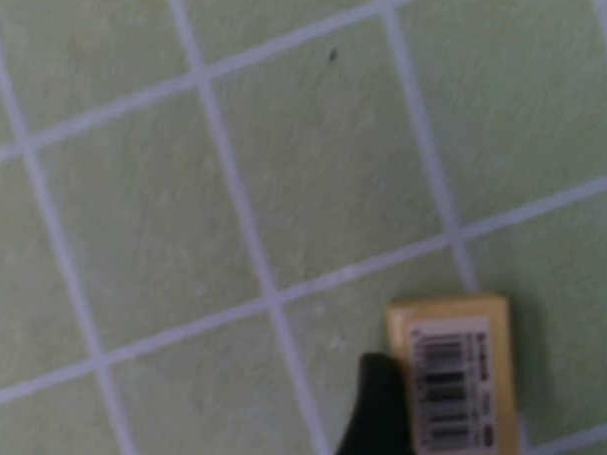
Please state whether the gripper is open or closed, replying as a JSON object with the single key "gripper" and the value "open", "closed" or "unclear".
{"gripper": "unclear"}
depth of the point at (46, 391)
13.0 centimetres
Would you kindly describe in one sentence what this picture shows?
The picture is a blurred view of a greenish surface divided by pale grid lines, with a tan, box-like object bearing a white barcode label at the lower right and a dark shape beside it.
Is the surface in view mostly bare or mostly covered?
Mostly bare.
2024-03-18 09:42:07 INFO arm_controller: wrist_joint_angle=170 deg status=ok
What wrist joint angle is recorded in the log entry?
The recorded wrist joint angle is 170 degrees.
